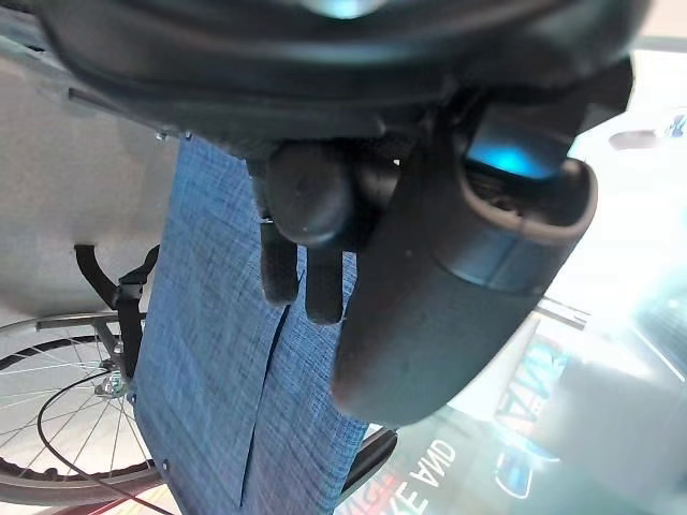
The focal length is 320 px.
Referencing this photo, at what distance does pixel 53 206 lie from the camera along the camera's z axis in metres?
0.624

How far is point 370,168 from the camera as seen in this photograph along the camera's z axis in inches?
2.39

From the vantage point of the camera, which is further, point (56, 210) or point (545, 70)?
point (56, 210)

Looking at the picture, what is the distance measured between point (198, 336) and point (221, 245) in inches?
4.56

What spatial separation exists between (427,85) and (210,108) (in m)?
0.031

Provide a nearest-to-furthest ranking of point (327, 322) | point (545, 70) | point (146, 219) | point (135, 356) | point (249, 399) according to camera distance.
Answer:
point (545, 70)
point (327, 322)
point (249, 399)
point (135, 356)
point (146, 219)

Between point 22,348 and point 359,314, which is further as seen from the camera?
point 22,348

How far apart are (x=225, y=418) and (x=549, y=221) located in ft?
1.251

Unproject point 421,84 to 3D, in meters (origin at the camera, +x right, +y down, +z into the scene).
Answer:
(0.008, -0.025, 0.044)

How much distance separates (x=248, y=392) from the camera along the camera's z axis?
32.3 centimetres

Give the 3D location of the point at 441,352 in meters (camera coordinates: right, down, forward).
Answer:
(0.014, 0.015, 0.056)

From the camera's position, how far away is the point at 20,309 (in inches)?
25.33

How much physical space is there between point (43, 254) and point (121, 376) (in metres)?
0.323

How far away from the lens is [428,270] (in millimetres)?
49

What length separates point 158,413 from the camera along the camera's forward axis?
1.412 ft

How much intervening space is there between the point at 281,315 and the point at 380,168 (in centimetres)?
25.9

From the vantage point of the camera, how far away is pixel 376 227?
62 mm

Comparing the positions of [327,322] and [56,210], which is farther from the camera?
[56,210]

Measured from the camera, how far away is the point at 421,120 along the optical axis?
50mm

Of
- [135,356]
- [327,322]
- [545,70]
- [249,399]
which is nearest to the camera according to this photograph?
[545,70]

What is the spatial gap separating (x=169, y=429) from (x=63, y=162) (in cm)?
55.3

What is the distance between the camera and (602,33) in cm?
4.1

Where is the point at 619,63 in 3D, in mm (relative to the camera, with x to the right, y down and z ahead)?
(39, -31, 48)
